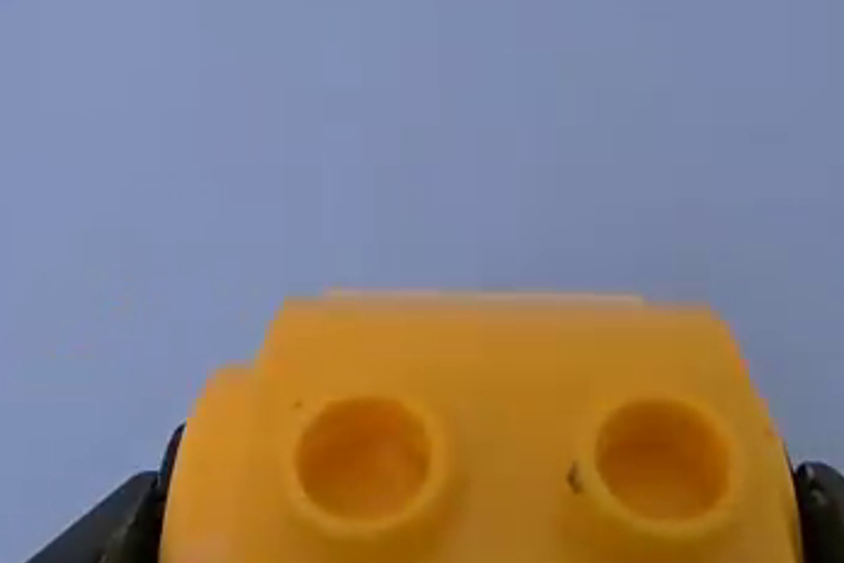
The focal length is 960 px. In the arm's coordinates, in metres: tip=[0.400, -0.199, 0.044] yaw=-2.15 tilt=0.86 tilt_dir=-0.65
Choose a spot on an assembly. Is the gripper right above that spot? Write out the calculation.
Assembly: at (508, 532)
Going straight down, the gripper lands at: (487, 525)
Offset right in the image ~ 0.000 m
Offset up in the image ~ -0.002 m
Image right, in the arm's axes = (cos(yaw), sin(yaw)) = (cos(-2.15), sin(-2.15)) = (-0.547, -0.837)
Image up, in the arm's axes = (-sin(yaw), cos(yaw)) = (0.837, -0.547)
Move = offset right * image right + offset up * image up = 0.000 * (-0.547, -0.837) + (-0.002) * (0.837, -0.547) = (-0.002, 0.001) m
New position = tip + move = (0.400, -0.199) + (-0.002, 0.001) = (0.398, -0.198) m
Length of the move = sqrt((-0.002)**2 + 0.001**2) = 0.002 m
Lined up (within 0.02 m)? 0.002 < 0.02, so yes
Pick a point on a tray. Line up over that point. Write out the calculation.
Tray: at (503, 93)
Going straight down, the gripper lands at: (487, 525)
Offset right in the image ~ 0.010 m
Offset up in the image ~ 0.090 m
Image right, in the arm's axes = (cos(yaw), sin(yaw)) = (cos(-2.15), sin(-2.15)) = (-0.547, -0.837)
Image up, in the arm's axes = (-sin(yaw), cos(yaw)) = (0.837, -0.547)
Move = offset right * image right + offset up * image up = 0.010 * (-0.547, -0.837) + 0.090 * (0.837, -0.547) = (0.070, -0.058) m
New position = tip + move = (0.400, -0.199) + (0.070, -0.058) = (0.470, -0.257) m
Length of the move = sqrt(0.070**2 + (-0.058)**2) = 0.091 m
Lined up before the move (within 0.02 m)? 0.091 >= 0.02, so no
